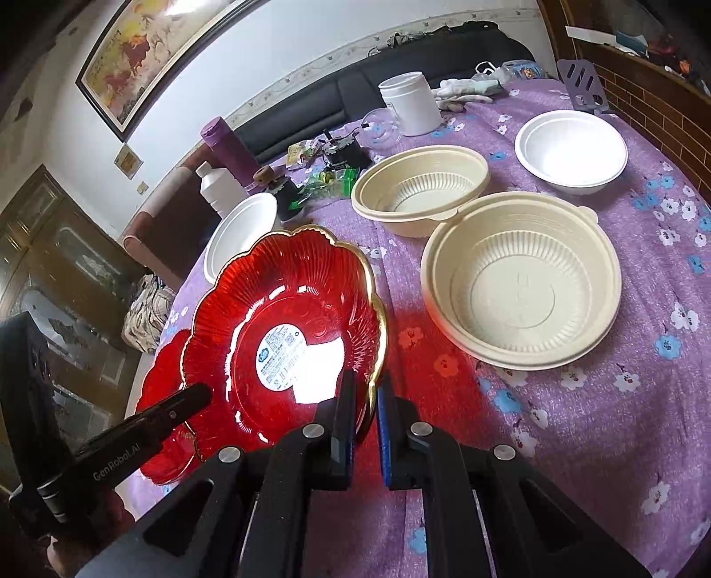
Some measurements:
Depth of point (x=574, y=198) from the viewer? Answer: 20.3 cm
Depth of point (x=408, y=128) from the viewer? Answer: 40.0 cm
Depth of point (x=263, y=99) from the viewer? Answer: 130.2 cm
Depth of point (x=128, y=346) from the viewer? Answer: 222.9 cm
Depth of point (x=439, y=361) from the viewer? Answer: 19.7 cm
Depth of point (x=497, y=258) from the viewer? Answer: 21.7 cm
